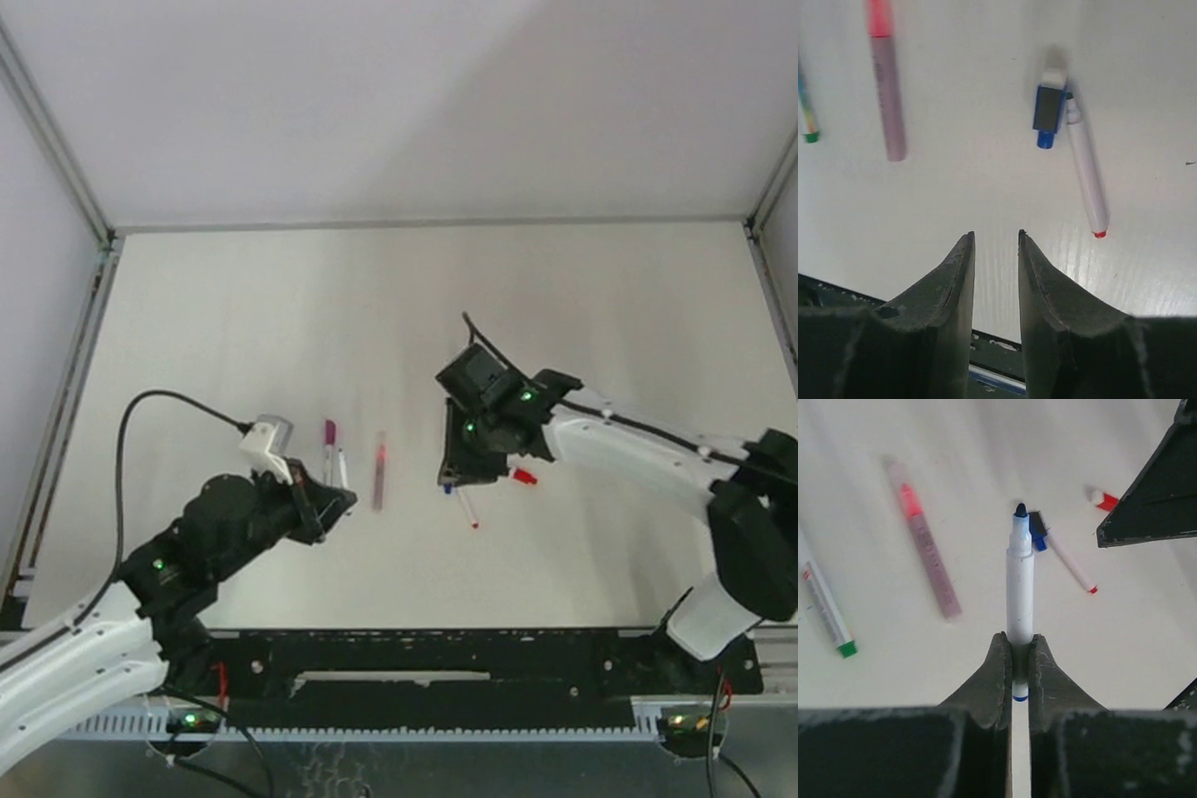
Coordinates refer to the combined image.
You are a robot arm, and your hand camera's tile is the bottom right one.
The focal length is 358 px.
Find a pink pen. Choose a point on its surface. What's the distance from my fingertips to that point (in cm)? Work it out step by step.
Where the fingertips would meet: pixel (1022, 642), depth ≈ 14.9 cm
Pink pen: pixel (925, 548), depth ≈ 25.0 cm
Ahead = object depth − fingertip depth = 25.0 − 14.9 = 10.1 cm
Right of the fingertips ≈ -6.9 cm
Down from the fingertips ≈ -5.3 cm
Total distance = √(ahead² + right² + down²) = √(10.1² + (-6.9)² + (-5.3)²) = 13.3 cm
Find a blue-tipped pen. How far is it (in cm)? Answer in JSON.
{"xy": [1020, 569], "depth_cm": 10.9}
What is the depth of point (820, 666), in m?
0.204
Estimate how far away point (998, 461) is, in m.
0.309
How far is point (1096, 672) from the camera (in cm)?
31.5
